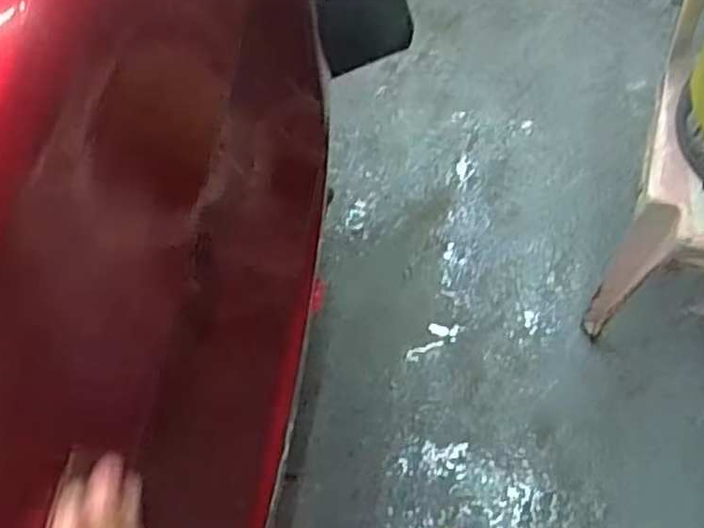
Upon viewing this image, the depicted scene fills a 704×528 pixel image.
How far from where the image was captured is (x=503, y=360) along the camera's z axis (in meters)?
1.415

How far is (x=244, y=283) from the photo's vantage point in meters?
0.672

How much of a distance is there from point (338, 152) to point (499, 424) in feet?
2.247

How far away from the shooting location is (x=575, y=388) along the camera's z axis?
54.25 inches

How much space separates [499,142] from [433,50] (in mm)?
310

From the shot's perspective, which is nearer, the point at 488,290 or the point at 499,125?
the point at 488,290

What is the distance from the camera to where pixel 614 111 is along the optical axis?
1664 millimetres

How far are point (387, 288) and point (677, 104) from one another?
684mm

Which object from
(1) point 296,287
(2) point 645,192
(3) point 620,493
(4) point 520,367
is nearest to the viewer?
(1) point 296,287

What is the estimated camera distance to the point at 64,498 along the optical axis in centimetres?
35.6

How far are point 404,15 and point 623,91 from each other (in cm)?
88.5

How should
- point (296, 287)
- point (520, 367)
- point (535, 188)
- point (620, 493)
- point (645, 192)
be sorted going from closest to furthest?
point (296, 287), point (645, 192), point (620, 493), point (520, 367), point (535, 188)

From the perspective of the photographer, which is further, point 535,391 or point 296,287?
point 535,391

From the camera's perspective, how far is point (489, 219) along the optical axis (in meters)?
1.529

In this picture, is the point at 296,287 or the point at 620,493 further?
the point at 620,493

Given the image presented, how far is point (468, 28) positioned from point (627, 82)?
42.0 centimetres

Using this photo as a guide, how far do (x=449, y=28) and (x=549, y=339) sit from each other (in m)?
0.862

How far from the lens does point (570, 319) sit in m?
1.418

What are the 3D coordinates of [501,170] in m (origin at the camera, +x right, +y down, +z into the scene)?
(0.333, -0.206, 1.600)

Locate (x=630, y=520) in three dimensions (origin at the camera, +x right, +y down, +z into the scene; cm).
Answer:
(50.3, 46.4, 124.5)

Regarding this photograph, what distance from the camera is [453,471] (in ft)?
4.319

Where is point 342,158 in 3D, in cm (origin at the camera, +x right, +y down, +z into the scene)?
(-1.5, -22.7, 162.1)

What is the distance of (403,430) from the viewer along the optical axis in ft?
4.454
